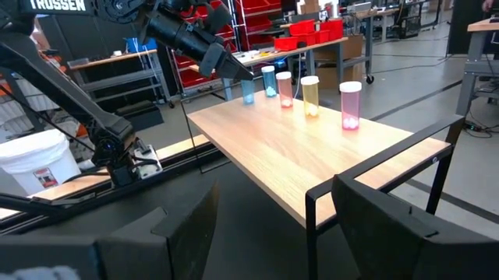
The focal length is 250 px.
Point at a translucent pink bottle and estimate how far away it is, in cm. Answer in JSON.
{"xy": [351, 88], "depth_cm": 32.3}
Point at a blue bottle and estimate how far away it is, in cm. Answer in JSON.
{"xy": [269, 69], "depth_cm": 52.1}
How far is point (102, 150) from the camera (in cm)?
52.1
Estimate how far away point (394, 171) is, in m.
0.251
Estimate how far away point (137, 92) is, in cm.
388.9
